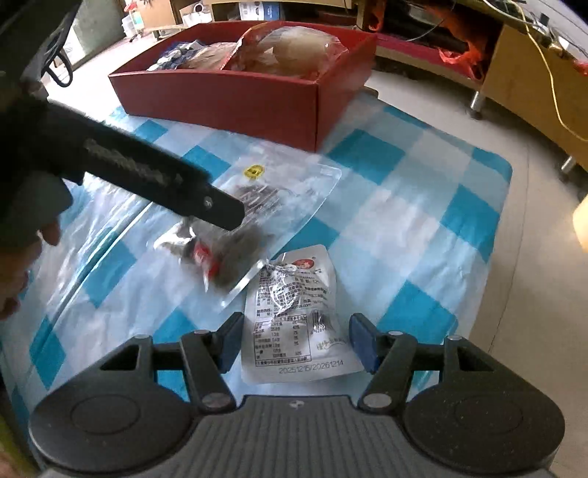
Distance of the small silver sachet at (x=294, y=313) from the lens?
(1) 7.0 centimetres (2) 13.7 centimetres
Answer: (2)
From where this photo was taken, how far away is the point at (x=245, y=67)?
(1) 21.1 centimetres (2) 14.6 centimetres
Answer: (1)
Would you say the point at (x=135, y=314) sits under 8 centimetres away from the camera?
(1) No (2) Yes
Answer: (1)
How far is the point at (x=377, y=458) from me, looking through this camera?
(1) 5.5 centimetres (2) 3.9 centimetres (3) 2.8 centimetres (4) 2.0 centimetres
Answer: (2)
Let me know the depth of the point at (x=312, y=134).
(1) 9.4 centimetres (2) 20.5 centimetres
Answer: (2)
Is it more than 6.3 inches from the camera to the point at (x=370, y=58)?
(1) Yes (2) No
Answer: (1)
